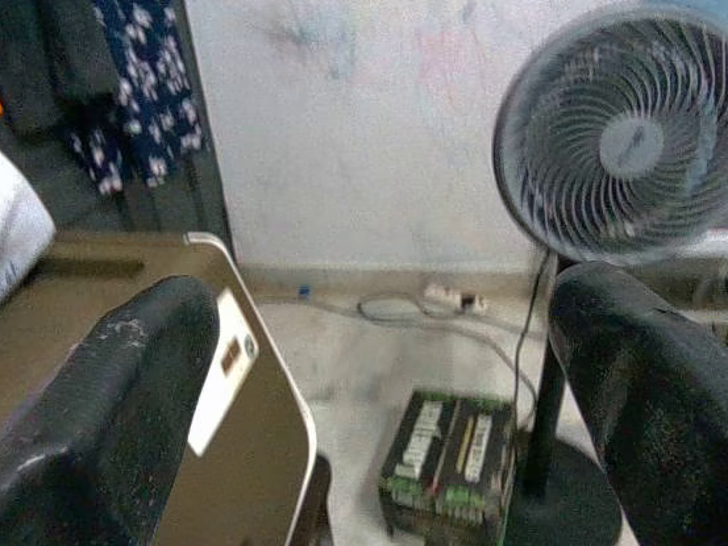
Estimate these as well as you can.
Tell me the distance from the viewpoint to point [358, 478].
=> ~1001 millimetres
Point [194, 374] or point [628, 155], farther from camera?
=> Point [628, 155]
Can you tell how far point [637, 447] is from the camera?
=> ~74 millimetres
